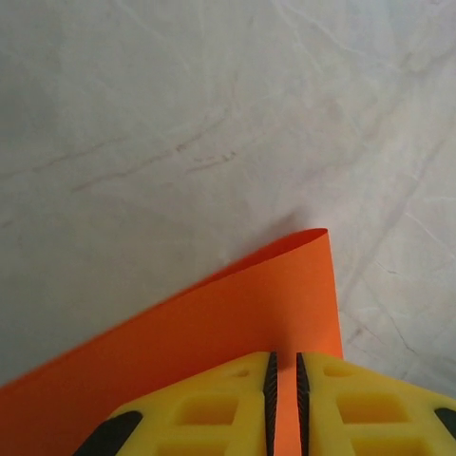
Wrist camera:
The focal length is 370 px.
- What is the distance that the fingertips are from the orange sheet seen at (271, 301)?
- about 0.019m
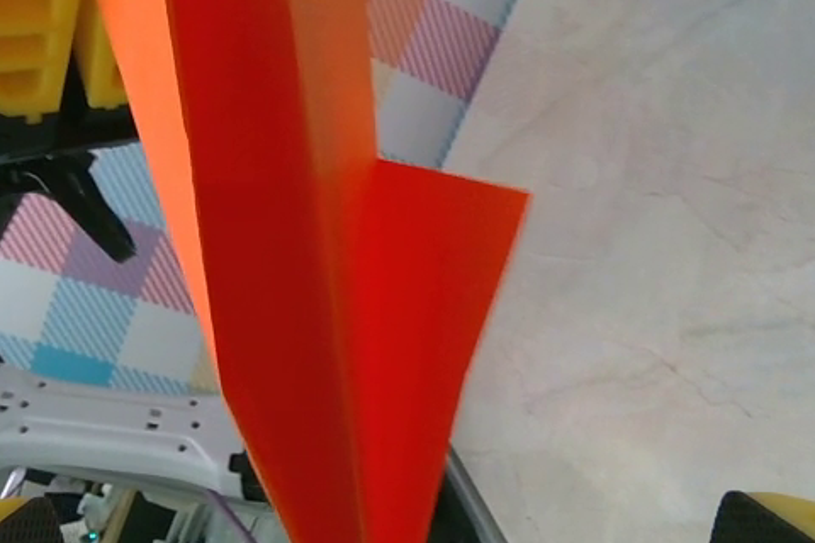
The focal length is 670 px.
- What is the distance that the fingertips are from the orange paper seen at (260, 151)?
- about 0.055m
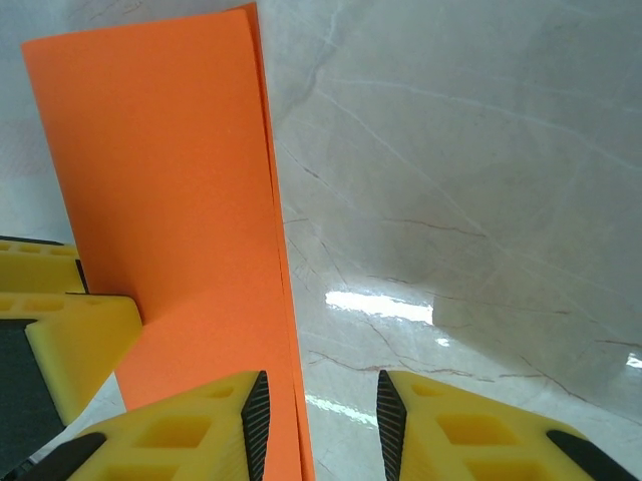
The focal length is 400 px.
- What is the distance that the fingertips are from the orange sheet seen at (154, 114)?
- about 0.097m
